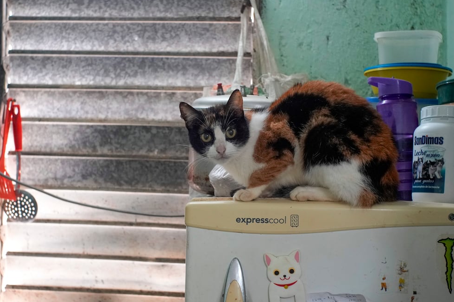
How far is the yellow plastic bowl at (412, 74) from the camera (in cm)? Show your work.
Endpoints: (363, 75), (451, 75)
Real span ≈ 25.2 cm
Span in the image = 451 - 363 = 88 px
Focal length ≈ 490 px
Depth = focal length · real span / span in the image = 490 · 25.2 / 88 = 140.3 cm
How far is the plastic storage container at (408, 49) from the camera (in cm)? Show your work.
Endpoints: (374, 41), (442, 40)
Real span ≈ 20.3 cm
Span in the image = √((442 - 374)² + (41 - 40)²) = 68 px
Depth = focal length · real span / span in the image = 490 · 20.3 / 68 = 146.3 cm
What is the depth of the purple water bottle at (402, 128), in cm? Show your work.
Endpoints: (378, 76), (410, 200)
Real span ≈ 32.9 cm
Span in the image = √((410 - 378)² + (200 - 76)²) = 128 px
Depth = focal length · real span / span in the image = 490 · 32.9 / 128 = 125.9 cm
